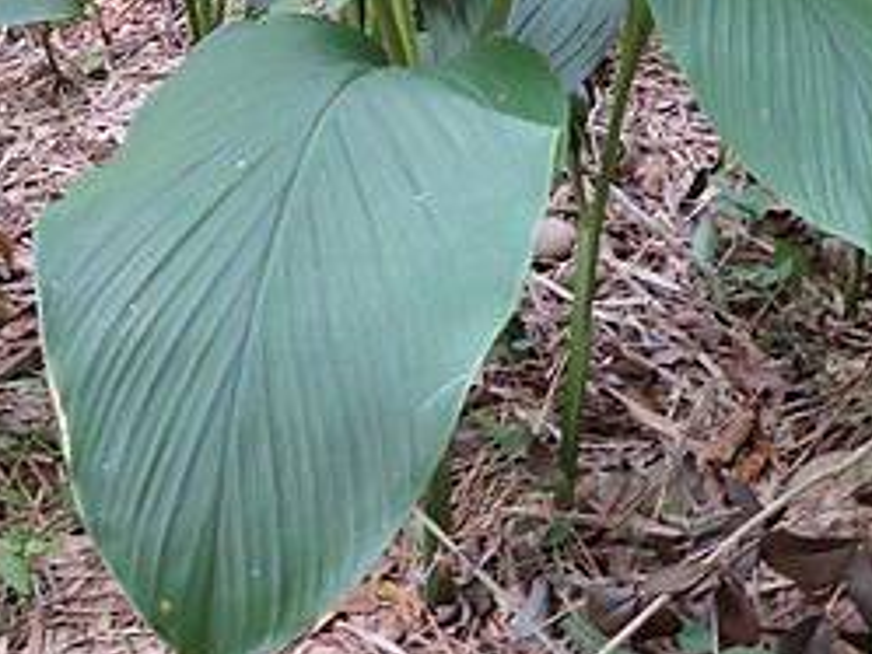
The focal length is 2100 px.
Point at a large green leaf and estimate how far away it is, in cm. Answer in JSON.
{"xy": [281, 320], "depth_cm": 95.2}
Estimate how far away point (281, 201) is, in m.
1.008
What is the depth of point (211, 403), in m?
0.932
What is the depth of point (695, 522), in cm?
139.1
